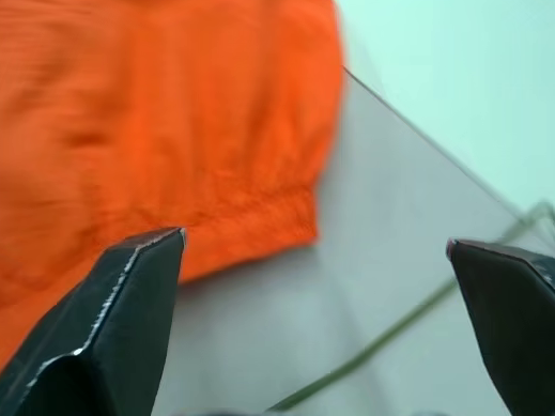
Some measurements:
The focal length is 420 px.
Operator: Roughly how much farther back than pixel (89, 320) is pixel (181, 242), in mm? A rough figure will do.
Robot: 41 mm.
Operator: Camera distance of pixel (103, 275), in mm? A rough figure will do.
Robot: 68 mm.
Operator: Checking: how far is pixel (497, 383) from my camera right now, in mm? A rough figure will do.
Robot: 79 mm.
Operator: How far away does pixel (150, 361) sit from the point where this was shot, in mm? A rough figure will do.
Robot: 74 mm.
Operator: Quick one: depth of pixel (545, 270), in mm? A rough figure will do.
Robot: 68 mm.
